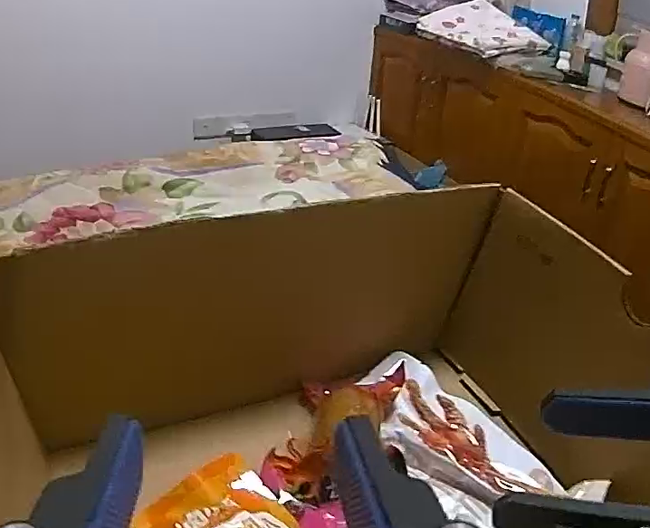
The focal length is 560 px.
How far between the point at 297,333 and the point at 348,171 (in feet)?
3.451

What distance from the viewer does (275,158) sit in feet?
4.404

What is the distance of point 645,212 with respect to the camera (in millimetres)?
1268

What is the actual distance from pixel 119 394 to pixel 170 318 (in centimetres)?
5.1

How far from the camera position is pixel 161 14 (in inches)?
67.58

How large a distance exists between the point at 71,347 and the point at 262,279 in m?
0.099

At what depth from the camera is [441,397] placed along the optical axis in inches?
12.53

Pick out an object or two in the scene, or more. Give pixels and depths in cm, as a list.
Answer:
- cardboard box [206, 312]: 26.9 cm

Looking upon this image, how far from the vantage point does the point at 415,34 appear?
1.935m

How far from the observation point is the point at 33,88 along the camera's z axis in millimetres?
1614

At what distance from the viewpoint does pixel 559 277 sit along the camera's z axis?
0.980 feet

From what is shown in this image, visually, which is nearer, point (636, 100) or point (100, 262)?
point (100, 262)

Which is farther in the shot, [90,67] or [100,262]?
[90,67]

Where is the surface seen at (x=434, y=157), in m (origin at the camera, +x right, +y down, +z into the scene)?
(0.412, -0.396, 2.028)

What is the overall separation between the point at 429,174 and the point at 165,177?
1.028 meters

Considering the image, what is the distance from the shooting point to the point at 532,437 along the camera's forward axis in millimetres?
313

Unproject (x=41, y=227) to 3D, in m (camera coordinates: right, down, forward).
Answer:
(-0.545, -0.075, 0.977)

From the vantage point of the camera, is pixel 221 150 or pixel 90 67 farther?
pixel 90 67
